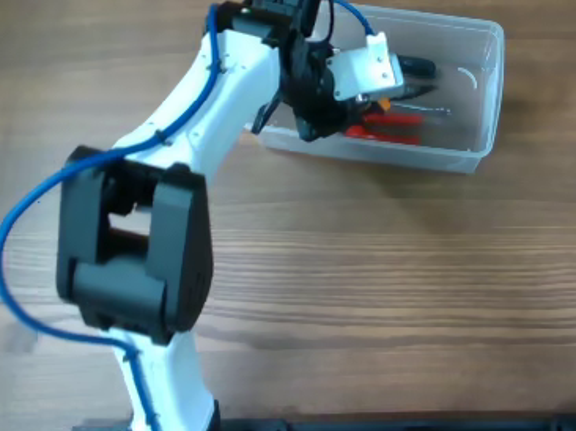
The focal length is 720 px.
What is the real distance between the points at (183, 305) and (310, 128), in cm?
33.9
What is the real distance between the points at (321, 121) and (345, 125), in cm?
2.8
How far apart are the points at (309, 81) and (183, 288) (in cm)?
31.7
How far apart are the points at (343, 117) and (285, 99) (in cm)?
6.7
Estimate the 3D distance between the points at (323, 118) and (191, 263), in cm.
33.3
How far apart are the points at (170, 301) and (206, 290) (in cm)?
5.4
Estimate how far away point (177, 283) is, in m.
0.482
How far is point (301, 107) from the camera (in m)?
0.774
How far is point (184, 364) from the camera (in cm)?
60.1
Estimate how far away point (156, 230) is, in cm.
47.4
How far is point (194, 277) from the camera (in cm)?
50.3
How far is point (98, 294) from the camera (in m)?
0.494
